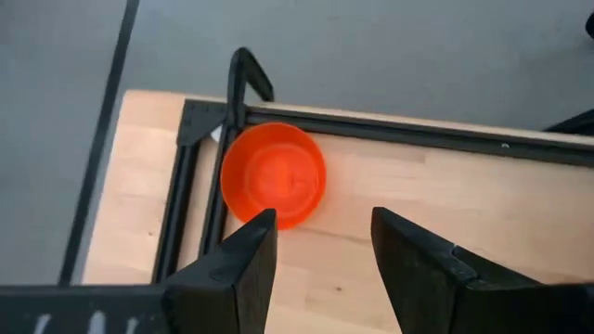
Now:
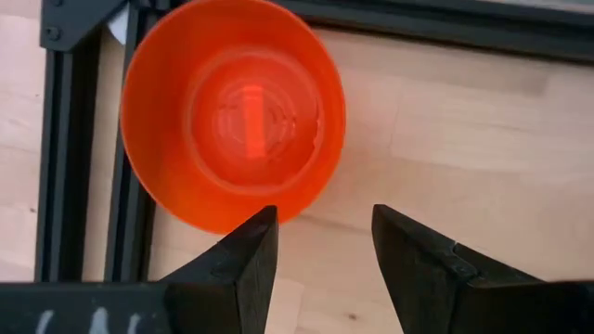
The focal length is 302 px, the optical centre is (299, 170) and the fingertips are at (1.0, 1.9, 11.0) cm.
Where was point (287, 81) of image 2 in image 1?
[299, 158]
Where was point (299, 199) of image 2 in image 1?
[302, 218]
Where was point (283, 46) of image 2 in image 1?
[297, 143]
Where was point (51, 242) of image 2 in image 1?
[165, 252]
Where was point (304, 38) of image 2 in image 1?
[308, 141]
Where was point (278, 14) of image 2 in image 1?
[296, 131]
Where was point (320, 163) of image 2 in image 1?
[315, 199]
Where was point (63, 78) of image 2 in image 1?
[184, 159]
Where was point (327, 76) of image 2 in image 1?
[317, 155]
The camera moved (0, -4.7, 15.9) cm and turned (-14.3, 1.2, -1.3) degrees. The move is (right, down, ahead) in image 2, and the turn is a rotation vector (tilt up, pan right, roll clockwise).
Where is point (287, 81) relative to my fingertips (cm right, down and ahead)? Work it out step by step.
Same point in image 1: (299, 158)
Lens distortion: small
Without the rotation = (299, 158) rotated by (14.3, -1.2, 1.3) degrees = (294, 80)
Shift in x = 294 − 287 = 7 px, too small to triangulate
Depth by eye ≈ 17.5 cm
Right of the camera = (x − centre x) × depth ÷ focal length = (287 − 299) × 17.5 ÷ 302 = -0.7 cm
Down from the camera = (y − centre y) × depth ÷ focal length = (81 − 170) × 17.5 ÷ 302 = -5.2 cm
Offset = (right, down, depth) − fingertips = (-0.7, -5.2, 17.5) − (1.0, 1.9, 11.0) = (-1.7, -7.1, 6.5) cm
Between the fingers? no
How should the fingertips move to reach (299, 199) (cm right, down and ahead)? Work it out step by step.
Same point in image 1: (302, 218)
Lens distortion: small
Without the rotation = (302, 218) rotated by (14.3, -1.2, 1.3) degrees = (295, 142)
Shift in y = 142 − 199 = -57 px
Pixels from centre = 142 − 170 = -28 px
Depth = (focal length × move down − pixels from centre × move ahead) ÷ shift = (302 × (-4.7) − (-28) × 15.9) ÷ (-57) = (-1419.4 − (-445.2)) ÷ (-57) = -974.2 ÷ (-57) = 17.1 cm
Right of the camera = (x − centre x) × depth ÷ focal length = (299 − 299) × 17.1 ÷ 302 = 0.0 cm
Down from the camera = (y − centre y) × depth ÷ focal length = (199 − 170) × 17.1 ÷ 302 = 1.6 cm
Offset = (right, down, depth) − fingertips = (0.0, 1.6, 17.1) − (1.0, 1.9, 11.0) = (-1.0, -0.3, 6.1) cm
Between the fingers? no
